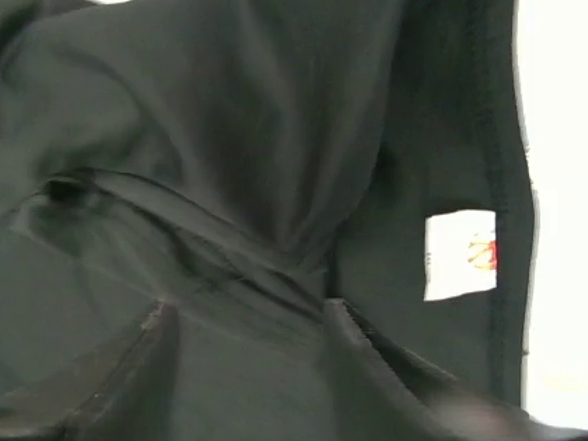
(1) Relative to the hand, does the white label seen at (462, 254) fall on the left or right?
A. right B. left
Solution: A
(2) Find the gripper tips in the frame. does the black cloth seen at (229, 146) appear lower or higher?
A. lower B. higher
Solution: B
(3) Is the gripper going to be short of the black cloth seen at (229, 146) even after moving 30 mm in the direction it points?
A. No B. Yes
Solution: B
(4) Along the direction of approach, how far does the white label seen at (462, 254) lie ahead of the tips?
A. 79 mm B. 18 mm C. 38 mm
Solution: C
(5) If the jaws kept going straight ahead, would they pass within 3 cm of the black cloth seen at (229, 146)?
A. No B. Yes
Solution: B
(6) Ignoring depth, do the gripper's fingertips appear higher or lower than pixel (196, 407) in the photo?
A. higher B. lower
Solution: A
